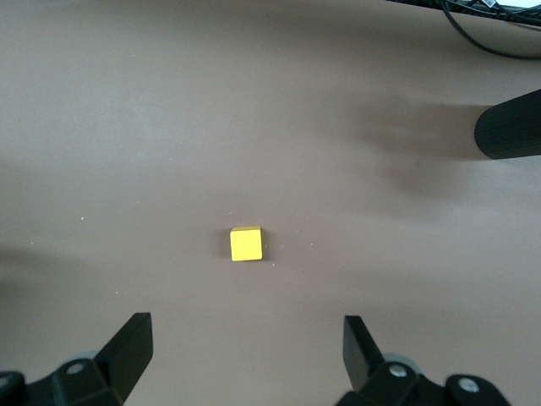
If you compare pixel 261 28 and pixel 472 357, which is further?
pixel 472 357

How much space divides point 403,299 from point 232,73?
0.505 m

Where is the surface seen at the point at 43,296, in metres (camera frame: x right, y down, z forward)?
(-0.416, 0.167, 0.589)

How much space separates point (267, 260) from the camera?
0.588 m

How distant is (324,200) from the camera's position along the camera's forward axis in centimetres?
58.1

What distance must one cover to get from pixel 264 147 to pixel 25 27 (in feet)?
1.500

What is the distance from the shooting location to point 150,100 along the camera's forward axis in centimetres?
56.7

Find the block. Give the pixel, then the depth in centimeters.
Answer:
(246, 244), 53.7 centimeters

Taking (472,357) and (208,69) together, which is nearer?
(208,69)

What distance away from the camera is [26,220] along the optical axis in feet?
1.900

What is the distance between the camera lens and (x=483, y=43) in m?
0.564

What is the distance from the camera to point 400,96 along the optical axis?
57.0cm

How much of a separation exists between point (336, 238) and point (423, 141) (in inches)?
9.07

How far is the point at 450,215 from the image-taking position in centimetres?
58.4

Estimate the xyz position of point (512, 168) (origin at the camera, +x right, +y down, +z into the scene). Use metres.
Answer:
(0.430, -0.064, 0.579)

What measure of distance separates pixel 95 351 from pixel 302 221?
0.450 m

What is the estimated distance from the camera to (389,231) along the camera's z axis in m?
0.585
